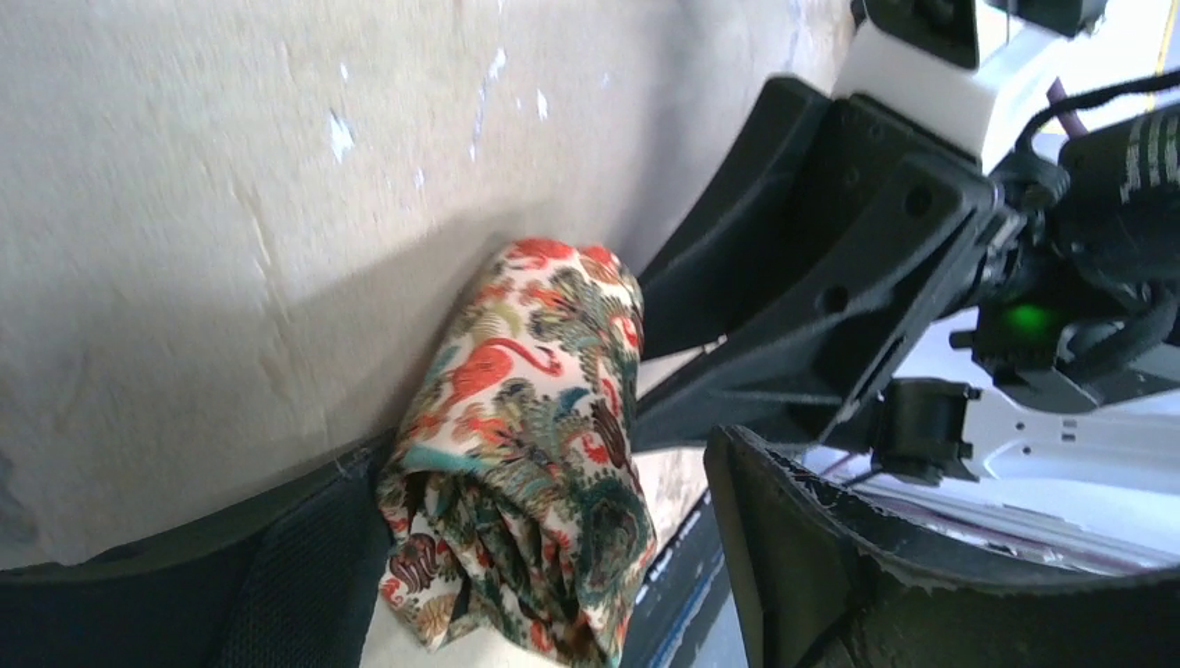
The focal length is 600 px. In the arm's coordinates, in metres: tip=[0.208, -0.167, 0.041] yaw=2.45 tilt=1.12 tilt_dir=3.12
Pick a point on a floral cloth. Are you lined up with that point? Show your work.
Floral cloth: pixel (536, 418)
Going straight down, the gripper lands at: (458, 412)
Error right in the picture ≈ -0.019 m (measured in the arm's xy plane; from this camera angle, the point appears right of the landing spot)
Error up in the picture ≈ 0.013 m
Picture right, in the arm's axes = (cos(yaw), sin(yaw)) = (cos(2.45), sin(2.45)) = (-0.770, 0.638)
Picture up, in the arm's axes = (-sin(yaw), cos(yaw)) = (-0.638, -0.770)
Move = error right × picture right + error up × picture up = -0.019 × (-0.770, 0.638) + 0.013 × (-0.638, -0.770) = (0.006, -0.022) m
Goal = tip + move = (0.208, -0.167) + (0.006, -0.022) = (0.214, -0.189) m
Distance to move = √(0.006² + (-0.022)²) = 0.023 m
Lined up (within 0.02 m)? 0.023 ≥ 0.02, so no
